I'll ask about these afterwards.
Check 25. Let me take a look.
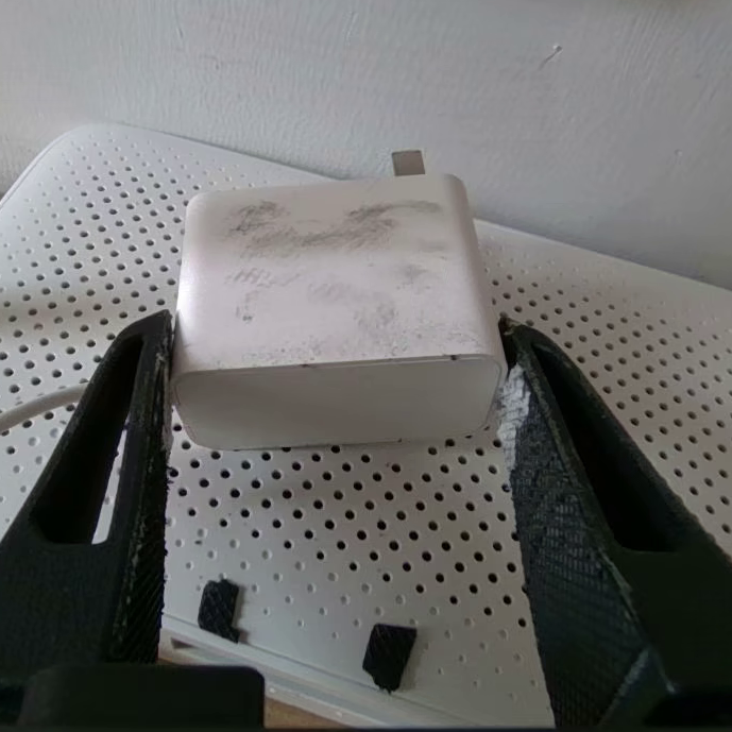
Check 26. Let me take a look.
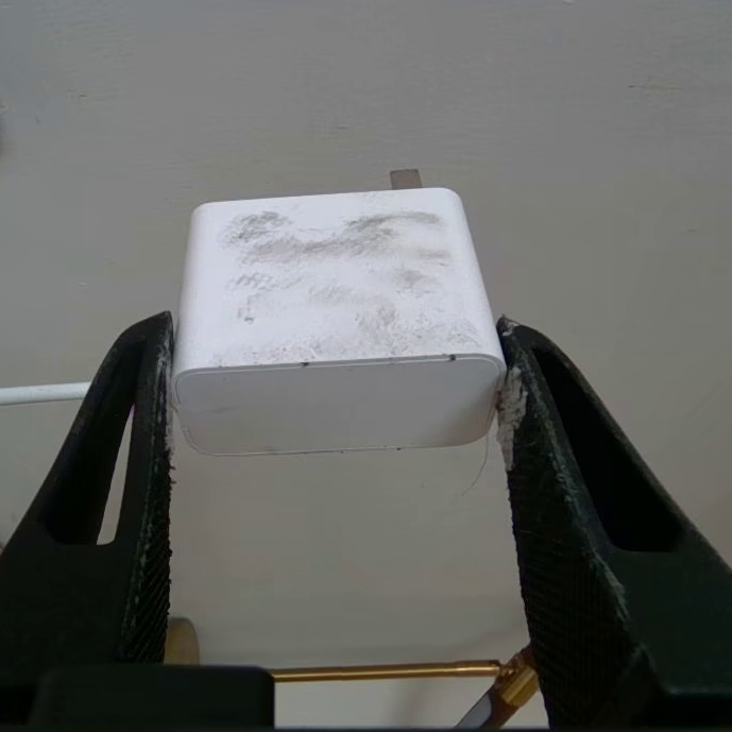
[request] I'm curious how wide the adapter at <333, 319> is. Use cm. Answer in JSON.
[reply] {"answer_cm": 5.5}
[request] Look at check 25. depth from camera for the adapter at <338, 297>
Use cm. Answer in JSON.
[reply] {"answer_cm": 13.0}
